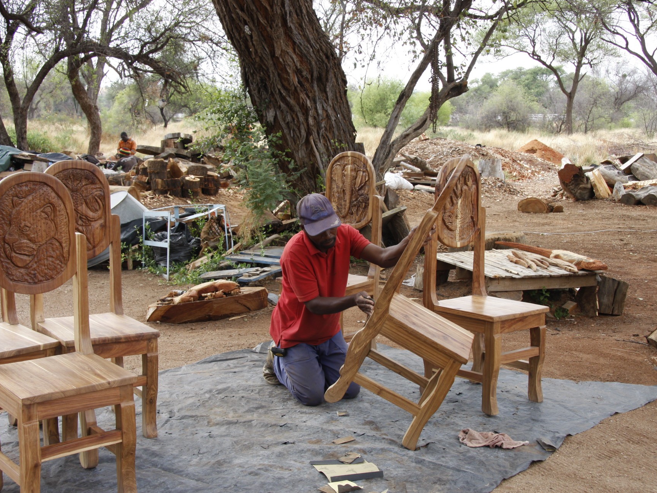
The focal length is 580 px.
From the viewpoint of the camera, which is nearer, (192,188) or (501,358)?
(501,358)

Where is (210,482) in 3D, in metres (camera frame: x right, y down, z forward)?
(-0.52, 1.04, 2.53)

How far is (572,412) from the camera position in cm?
338

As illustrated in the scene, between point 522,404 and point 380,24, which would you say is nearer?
point 522,404

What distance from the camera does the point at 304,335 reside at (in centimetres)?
349

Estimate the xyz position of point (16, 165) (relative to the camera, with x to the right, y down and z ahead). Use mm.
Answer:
(-6318, -1631, 11656)

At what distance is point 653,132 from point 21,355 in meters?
31.0

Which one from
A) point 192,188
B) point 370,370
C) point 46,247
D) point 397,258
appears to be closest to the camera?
point 46,247

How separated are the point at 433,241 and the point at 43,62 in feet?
57.4

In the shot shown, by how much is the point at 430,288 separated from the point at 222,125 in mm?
5398

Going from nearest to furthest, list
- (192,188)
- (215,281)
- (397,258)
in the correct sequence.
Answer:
(397,258) → (215,281) → (192,188)

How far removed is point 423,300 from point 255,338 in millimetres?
2025

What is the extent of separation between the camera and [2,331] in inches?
114

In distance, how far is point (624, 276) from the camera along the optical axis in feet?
22.1

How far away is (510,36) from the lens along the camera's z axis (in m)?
26.4

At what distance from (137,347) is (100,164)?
14.3 metres

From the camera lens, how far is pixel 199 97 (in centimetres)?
3086

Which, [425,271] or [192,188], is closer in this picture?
[425,271]

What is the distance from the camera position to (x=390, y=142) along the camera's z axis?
8.68 metres

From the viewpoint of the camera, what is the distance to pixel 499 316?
128 inches

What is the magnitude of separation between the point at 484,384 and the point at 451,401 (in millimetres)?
289

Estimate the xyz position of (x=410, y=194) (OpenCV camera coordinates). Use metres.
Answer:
(2.04, -1.30, 14.36)

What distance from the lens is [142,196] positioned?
38.0ft
